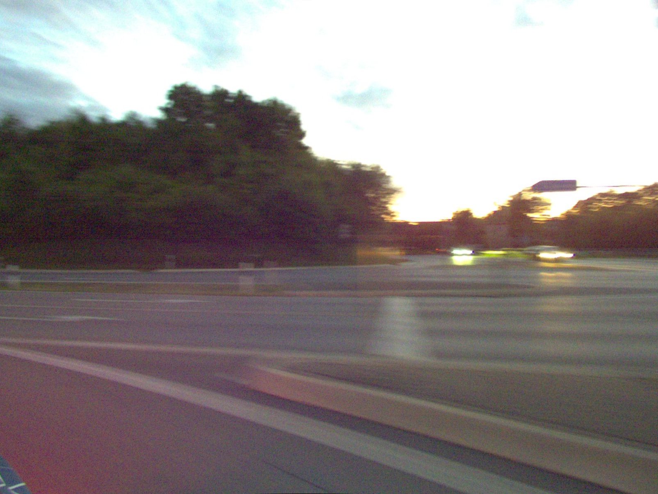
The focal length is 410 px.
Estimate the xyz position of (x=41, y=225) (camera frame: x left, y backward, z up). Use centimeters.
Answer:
(2458, -3387, 177)

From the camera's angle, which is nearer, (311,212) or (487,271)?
(487,271)

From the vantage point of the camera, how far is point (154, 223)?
32568 mm

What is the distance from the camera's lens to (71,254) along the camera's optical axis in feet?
107

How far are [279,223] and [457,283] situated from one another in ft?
71.1

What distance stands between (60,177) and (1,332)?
138 ft

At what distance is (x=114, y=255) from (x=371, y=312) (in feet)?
93.6

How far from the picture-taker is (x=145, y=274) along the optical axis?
26.5 metres

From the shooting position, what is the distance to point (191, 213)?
107 ft

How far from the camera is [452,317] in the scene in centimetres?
884

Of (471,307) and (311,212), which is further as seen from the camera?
(311,212)

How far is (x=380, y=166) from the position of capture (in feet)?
160

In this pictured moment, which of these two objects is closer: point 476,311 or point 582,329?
point 582,329

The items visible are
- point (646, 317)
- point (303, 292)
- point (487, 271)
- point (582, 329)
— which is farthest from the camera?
point (487, 271)

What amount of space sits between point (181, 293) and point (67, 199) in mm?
25680

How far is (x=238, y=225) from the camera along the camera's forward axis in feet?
112

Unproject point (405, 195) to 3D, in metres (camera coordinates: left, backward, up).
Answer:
(-9.21, -50.29, 6.04)

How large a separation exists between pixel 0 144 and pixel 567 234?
3477 inches

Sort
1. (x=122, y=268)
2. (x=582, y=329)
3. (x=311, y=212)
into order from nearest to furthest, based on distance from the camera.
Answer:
(x=582, y=329) → (x=122, y=268) → (x=311, y=212)

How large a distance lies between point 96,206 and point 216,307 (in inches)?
1042

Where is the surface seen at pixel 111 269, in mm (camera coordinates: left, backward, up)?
(16687, -30604, -1689)

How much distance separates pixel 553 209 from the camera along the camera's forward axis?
56.8 metres

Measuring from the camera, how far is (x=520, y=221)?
56.9 m
